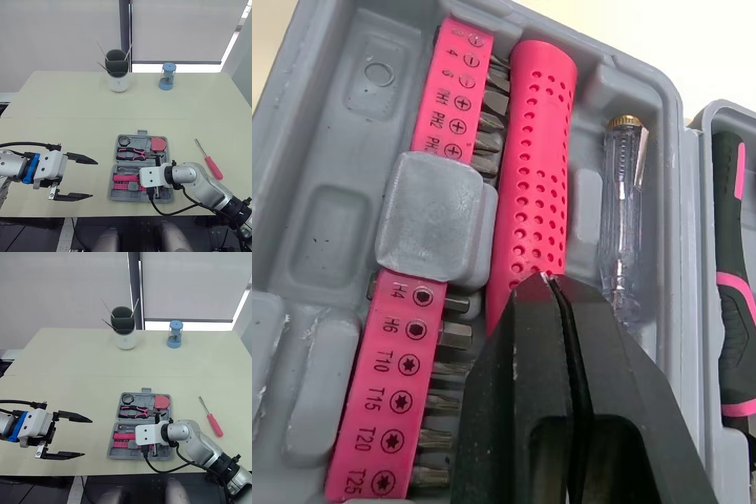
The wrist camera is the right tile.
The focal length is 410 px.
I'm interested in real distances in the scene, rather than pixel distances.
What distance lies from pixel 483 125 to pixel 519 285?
0.05 meters

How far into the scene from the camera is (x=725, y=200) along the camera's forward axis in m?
0.14

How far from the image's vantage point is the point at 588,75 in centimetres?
13.2

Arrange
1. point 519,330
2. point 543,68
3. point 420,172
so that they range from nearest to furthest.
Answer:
point 519,330 → point 420,172 → point 543,68

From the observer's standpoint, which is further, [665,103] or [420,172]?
[665,103]

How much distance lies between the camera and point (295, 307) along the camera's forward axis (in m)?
0.09

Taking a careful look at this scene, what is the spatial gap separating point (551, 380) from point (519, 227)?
0.173 feet

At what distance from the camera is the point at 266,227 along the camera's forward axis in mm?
89

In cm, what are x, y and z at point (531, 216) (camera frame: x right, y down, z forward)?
(0.7, -0.9, 10.8)

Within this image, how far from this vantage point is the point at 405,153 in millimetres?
102

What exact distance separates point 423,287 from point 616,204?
6.4 cm

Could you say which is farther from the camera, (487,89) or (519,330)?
(487,89)

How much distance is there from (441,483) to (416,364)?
27 mm

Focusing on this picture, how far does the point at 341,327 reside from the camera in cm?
8.9

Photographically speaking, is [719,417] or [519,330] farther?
[719,417]

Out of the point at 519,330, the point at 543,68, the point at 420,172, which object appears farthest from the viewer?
the point at 543,68

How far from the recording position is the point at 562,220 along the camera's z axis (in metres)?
0.11

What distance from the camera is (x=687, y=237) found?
0.12m

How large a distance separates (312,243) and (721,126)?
14.1cm

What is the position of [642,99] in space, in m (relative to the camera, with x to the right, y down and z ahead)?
(0.044, -0.049, 0.132)

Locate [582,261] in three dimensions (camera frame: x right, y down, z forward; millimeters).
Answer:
(22, 3, 119)

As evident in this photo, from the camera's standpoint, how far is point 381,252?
0.09m
